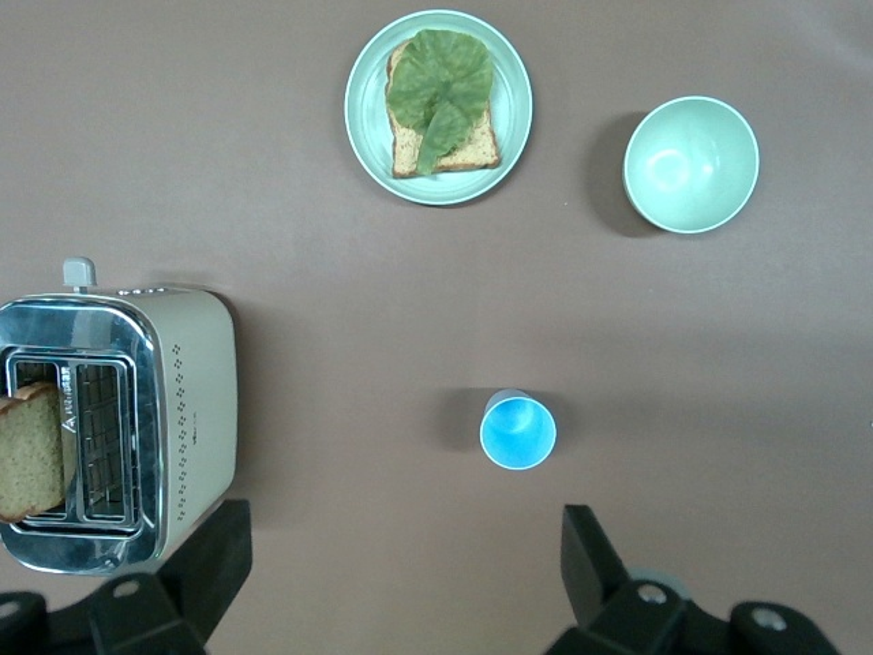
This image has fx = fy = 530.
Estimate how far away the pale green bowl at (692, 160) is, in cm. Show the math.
True size ≈ 13.5 cm
Edge pixels: (691, 97), (691, 232)
Size in the image = 232 − 97 = 135 px
Depth = focal length × true size / size in the image = 530 × 13.5 / 135 = 53.0 cm
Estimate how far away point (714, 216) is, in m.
0.56
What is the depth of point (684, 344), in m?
0.61
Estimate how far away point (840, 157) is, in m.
0.58
